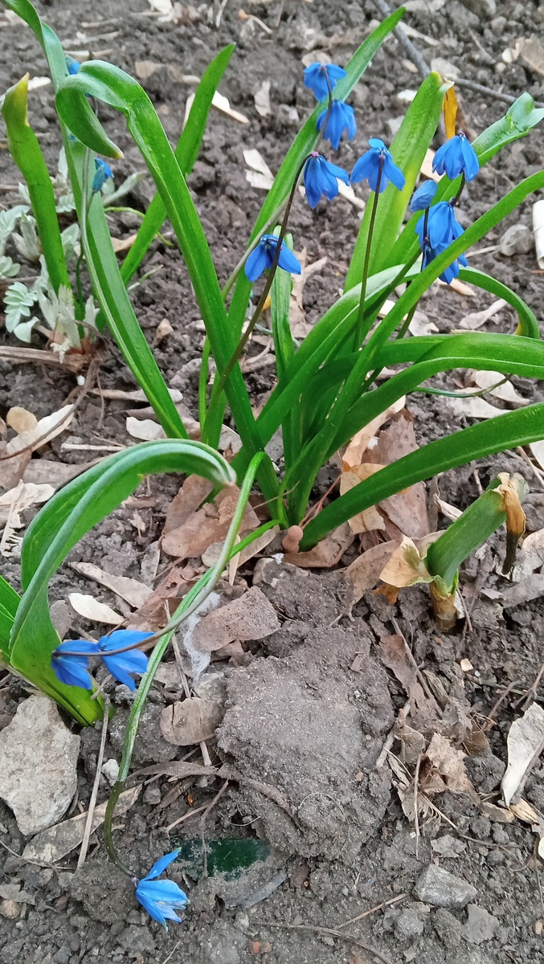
- Could you tell me whether the dark blue flower cluster @ column 328, row 170 would fit into a gap 20 mm wide?
- no
- ok so the gray rock @ column 443, row 888 or the dark blue flower cluster @ column 328, row 170, which is the big one
- the dark blue flower cluster
- Give me the depth of the curved flower stem @ column 162, row 646.
- 263 mm
- Please, the length of the curved flower stem @ column 162, row 646?
- 143 mm
- Report the depth value at the gray rock @ column 443, row 888.
- 293 mm
